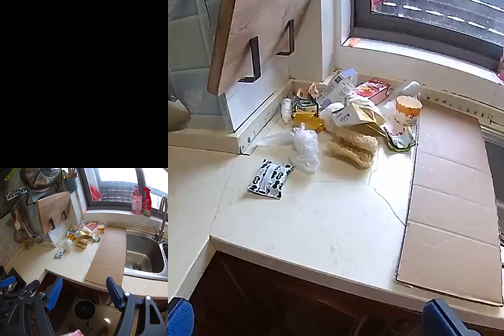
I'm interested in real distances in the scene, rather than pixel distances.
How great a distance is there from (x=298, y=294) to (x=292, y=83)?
495 mm

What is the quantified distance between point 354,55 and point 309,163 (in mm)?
390

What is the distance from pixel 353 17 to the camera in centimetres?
74.3

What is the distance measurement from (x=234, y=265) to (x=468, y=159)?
496mm

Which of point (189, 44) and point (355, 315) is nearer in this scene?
point (189, 44)

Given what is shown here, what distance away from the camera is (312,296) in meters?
0.417

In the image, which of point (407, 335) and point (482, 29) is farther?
point (482, 29)

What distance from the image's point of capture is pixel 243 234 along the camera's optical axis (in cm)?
36.3

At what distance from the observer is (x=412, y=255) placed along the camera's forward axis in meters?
0.342

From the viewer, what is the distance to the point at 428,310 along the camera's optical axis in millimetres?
96

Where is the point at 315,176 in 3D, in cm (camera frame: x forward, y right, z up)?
(45.6, -3.4, -1.4)

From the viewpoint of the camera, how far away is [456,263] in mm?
333

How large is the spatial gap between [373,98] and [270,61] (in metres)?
0.246

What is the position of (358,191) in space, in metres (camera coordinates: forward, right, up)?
(0.434, 0.036, -0.037)

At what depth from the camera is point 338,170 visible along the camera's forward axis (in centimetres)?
47.0

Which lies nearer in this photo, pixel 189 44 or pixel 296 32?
pixel 189 44

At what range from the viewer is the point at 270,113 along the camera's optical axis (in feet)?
1.905

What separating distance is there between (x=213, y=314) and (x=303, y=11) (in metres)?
0.650

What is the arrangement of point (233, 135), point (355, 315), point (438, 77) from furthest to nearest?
point (438, 77), point (233, 135), point (355, 315)

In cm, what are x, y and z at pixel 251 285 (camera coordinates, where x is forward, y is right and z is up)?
(48.8, -16.8, -23.1)

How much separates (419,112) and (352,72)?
0.169 m

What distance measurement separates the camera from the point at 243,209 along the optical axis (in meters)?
0.396

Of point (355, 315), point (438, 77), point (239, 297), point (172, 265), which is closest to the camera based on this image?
point (172, 265)
